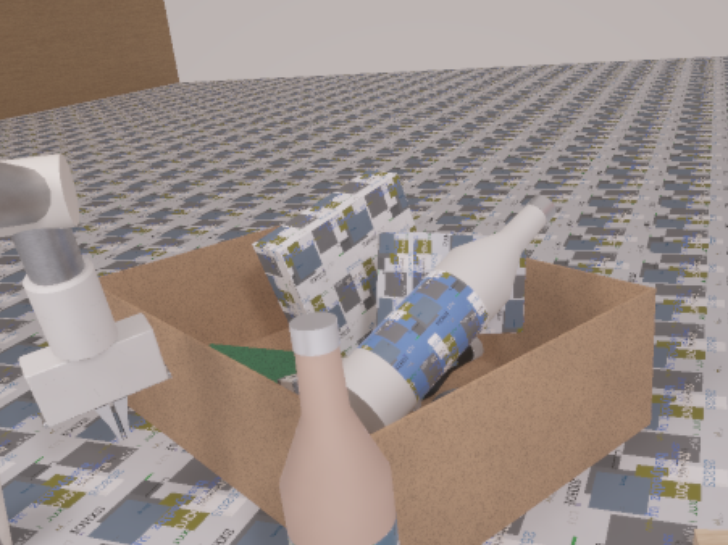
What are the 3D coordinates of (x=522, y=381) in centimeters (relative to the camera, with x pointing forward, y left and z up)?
(70.3, -14.6, -10.0)

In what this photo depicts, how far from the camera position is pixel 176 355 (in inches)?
34.23

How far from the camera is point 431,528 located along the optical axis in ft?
2.176

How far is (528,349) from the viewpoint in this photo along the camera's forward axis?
995mm

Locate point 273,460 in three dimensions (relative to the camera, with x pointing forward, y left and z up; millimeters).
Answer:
(750, 86, -182)

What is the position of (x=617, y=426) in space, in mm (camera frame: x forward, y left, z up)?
(828, -279, -170)

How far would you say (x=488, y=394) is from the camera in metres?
0.675

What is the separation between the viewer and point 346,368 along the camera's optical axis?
687 millimetres

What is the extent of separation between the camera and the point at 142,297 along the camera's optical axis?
3.618 feet

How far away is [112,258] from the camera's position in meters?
1.758

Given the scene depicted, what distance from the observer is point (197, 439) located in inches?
35.35

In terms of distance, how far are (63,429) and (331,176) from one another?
57.05 inches

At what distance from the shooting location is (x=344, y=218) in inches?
36.80
